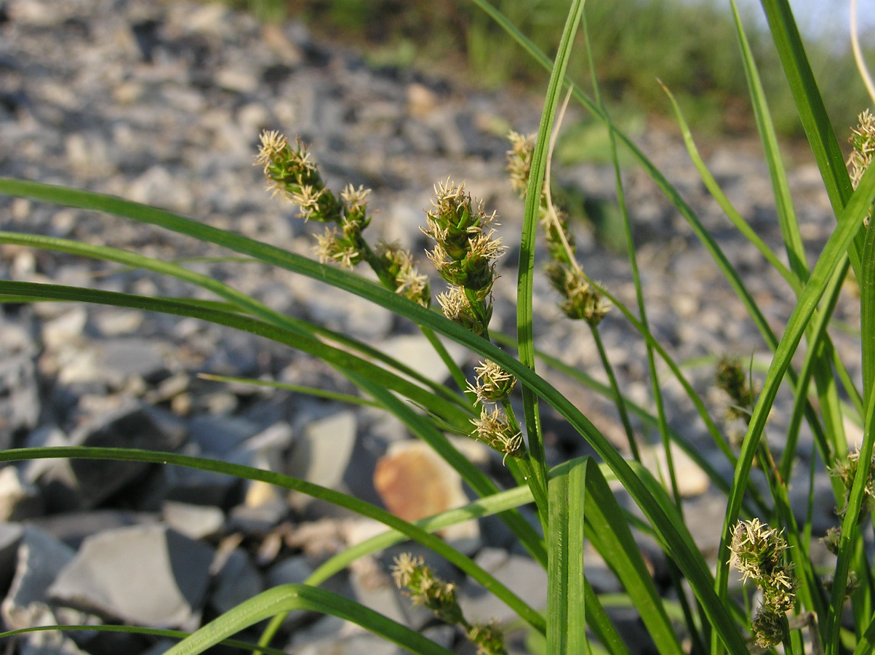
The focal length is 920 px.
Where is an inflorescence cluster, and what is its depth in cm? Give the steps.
Pixel: (557, 241)
Edge pixels: (510, 133), (593, 326)
Apparent span = √((593 - 510)² + (326 - 133)²) = 210 px
Physical span ≈ 3.4 cm
Depth = focal length · physical span / apparent span = 920 · 3.4 / 210 = 14.9 cm
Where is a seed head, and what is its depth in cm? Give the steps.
Pixel: (462, 239)
Edge pixels: (444, 183), (482, 297)
Apparent span = √((482 - 444)² + (297 - 183)²) = 120 px
Physical span ≈ 1.5 cm
Depth = focal length · physical span / apparent span = 920 · 1.5 / 120 = 11.5 cm
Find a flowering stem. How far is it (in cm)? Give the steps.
Pixel: (529, 469)
Edge pixels: (505, 399), (545, 529)
Apparent span = √((545 - 505)² + (529 - 399)²) = 136 px
Physical span ≈ 1.8 cm
Depth = focal length · physical span / apparent span = 920 · 1.8 / 136 = 12.2 cm
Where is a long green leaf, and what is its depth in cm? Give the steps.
Pixel: (425, 525)
Edge pixels: (305, 581), (530, 490)
Apparent span = √((530 - 305)² + (581 - 490)²) = 243 px
Physical span ≈ 4.0 cm
Depth = focal length · physical span / apparent span = 920 · 4.0 / 243 = 15.1 cm
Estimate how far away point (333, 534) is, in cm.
24.2
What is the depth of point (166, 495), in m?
0.241
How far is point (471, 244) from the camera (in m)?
0.112
